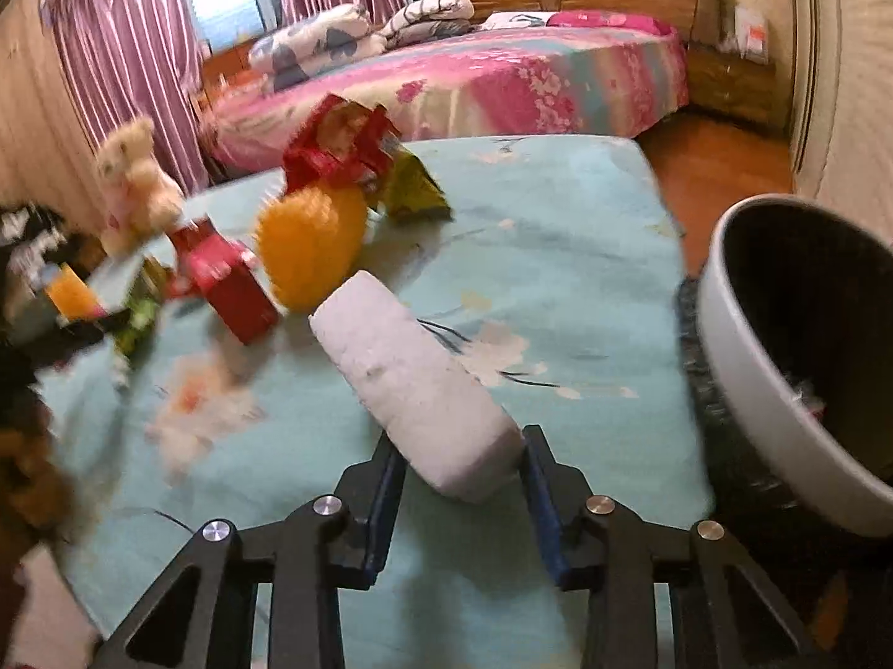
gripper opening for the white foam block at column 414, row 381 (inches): 1.1
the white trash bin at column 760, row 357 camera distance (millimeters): 102
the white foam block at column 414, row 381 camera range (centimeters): 10.2
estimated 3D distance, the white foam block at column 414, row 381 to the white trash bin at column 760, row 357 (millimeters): 116
